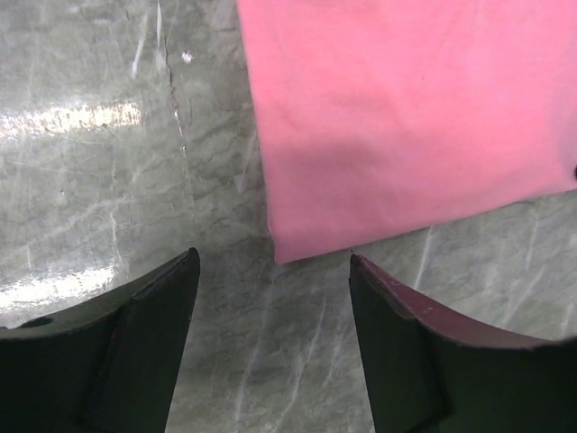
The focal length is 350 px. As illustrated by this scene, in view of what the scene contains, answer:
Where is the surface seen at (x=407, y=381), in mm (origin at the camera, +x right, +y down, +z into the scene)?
(27, 36, 78)

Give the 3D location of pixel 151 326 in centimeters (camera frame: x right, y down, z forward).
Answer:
(-3.9, 3.1, 10.0)

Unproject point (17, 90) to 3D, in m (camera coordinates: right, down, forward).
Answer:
(-0.101, -0.048, 0.131)

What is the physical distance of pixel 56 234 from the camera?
14.2 cm

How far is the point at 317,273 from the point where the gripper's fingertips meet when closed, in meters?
0.037

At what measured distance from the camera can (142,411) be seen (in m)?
0.095

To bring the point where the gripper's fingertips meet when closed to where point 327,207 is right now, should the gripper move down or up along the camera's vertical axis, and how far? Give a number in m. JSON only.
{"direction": "up", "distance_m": 0.023}

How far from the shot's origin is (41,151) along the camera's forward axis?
0.447ft

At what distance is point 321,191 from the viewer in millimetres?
162

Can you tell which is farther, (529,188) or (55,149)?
(529,188)

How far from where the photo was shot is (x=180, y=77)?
0.146 meters

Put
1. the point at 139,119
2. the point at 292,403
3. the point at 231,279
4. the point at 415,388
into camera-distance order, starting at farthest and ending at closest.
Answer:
the point at 292,403, the point at 231,279, the point at 139,119, the point at 415,388

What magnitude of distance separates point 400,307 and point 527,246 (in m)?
0.172

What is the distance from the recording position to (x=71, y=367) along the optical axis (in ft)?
0.210

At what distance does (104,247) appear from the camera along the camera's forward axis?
0.148 m

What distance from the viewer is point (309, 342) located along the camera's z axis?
18.2cm

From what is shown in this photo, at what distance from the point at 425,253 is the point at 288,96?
11.3cm

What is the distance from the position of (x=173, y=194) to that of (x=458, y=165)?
0.467 ft

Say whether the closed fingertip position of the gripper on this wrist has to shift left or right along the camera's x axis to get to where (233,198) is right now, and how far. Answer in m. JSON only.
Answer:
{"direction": "left", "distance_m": 0.019}

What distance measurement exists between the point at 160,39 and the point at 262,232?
92mm

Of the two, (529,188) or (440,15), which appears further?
(529,188)

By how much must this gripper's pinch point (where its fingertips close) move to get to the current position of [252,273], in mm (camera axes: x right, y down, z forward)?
(-10, 8, 19)

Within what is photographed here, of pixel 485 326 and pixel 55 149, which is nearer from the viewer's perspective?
pixel 485 326

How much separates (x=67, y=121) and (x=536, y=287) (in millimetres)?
272

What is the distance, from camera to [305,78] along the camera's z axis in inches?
6.06

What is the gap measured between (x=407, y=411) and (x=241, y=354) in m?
0.108

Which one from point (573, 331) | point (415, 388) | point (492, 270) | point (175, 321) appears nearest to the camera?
point (415, 388)
